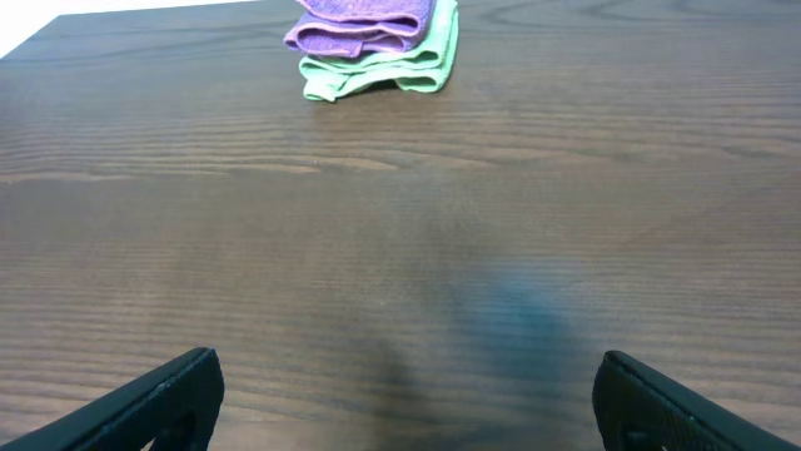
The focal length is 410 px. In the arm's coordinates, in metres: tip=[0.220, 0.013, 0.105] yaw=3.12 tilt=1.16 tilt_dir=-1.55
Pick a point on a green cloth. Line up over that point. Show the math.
Green cloth: pixel (418, 68)
Spot straight below the gripper: below the image
Offset right in the image: about 0.005 m
Offset up in the image: about 0.304 m
Image right, in the arm's axes = (cos(yaw), sin(yaw)) = (cos(3.12), sin(3.12)) = (-1.000, 0.022)
Image up, in the arm's axes = (-sin(yaw), cos(yaw)) = (-0.022, -1.000)
Move = offset right * image right + offset up * image up = 0.005 * (-1.000, 0.022) + 0.304 * (-0.022, -1.000) = (-0.012, -0.304) m
Goal = tip + move = (0.220, 0.013) + (-0.012, -0.304) = (0.208, -0.291) m
Distance to move = sqrt((-0.012)^2 + (-0.304)^2) = 0.304 m
Already lined up (within 0.02 m)? 0.304 >= 0.02, so no
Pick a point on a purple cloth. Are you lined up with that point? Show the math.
Purple cloth: pixel (346, 26)
Spot straight below the gripper: below the image
Offset right in the image: about -0.055 m
Offset up in the image: about 0.317 m
Image right, in the arm's axes = (cos(yaw), sin(yaw)) = (cos(3.12), sin(3.12)) = (-1.000, 0.022)
Image up, in the arm's axes = (-sin(yaw), cos(yaw)) = (-0.022, -1.000)
Move = offset right * image right + offset up * image up = -0.055 * (-1.000, 0.022) + 0.317 * (-0.022, -1.000) = (0.048, -0.318) m
Goal = tip + move = (0.220, 0.013) + (0.048, -0.318) = (0.268, -0.305) m
Distance to move = sqrt(0.048^2 + (-0.318)^2) = 0.322 m
Lined up (within 0.02 m)? 0.322 >= 0.02, so no
